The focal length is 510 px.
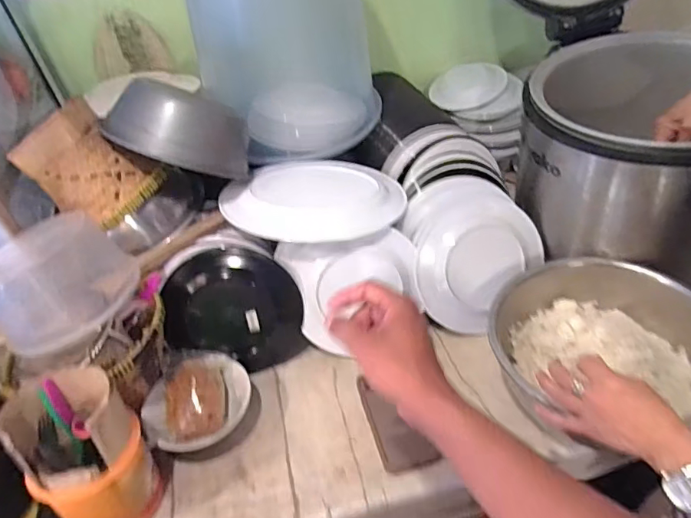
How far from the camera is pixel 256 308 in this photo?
0.79 metres

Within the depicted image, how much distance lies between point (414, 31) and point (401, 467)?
952mm

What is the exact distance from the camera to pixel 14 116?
2.596 feet

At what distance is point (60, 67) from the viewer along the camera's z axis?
3.448ft

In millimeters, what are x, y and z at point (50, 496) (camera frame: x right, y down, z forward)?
(-338, 272, 581)

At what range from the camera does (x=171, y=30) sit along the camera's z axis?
1068 millimetres

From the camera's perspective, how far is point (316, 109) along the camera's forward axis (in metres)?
0.95

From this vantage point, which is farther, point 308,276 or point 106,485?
point 308,276

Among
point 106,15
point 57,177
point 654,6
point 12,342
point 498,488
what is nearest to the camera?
point 498,488

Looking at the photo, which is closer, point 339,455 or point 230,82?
point 339,455

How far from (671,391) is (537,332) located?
0.587 feet

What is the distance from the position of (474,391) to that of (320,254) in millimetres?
310

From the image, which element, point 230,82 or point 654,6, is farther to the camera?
point 654,6

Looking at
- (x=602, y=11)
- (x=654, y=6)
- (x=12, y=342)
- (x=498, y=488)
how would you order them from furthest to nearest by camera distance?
(x=654, y=6) → (x=602, y=11) → (x=12, y=342) → (x=498, y=488)

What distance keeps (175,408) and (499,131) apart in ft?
2.77

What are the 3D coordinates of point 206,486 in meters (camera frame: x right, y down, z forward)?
(-0.189, 0.310, 0.693)

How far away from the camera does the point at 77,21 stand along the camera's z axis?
3.301 ft

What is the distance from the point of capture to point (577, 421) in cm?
54.4

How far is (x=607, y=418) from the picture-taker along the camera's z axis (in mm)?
526

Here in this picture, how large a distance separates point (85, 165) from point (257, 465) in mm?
495

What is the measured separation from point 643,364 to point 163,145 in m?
0.71

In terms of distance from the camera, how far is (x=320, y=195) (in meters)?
0.82

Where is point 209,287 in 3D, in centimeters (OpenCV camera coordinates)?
(-21.0, 4.4, 78.4)
